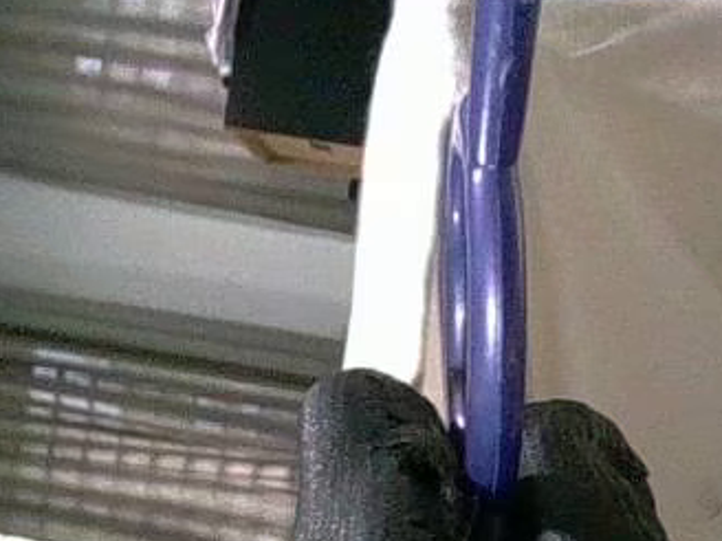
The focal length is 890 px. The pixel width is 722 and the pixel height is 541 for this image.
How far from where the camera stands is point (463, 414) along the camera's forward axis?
0.264 feet

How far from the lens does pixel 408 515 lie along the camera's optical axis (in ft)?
0.210

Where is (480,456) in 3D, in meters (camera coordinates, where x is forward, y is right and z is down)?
(0.077, 0.010, 0.016)

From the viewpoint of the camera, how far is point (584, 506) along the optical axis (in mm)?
69

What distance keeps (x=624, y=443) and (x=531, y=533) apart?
1.9cm

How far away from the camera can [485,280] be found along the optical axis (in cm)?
8.2

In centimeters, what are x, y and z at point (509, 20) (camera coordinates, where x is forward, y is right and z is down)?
(8.1, 1.3, -2.2)

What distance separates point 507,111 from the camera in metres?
0.084

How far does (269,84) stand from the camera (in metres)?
0.964

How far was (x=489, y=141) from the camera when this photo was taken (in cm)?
8.5

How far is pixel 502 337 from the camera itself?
80 millimetres

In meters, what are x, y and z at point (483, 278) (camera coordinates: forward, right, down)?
(0.082, 0.011, 0.001)

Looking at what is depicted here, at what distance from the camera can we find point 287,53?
0.965 metres
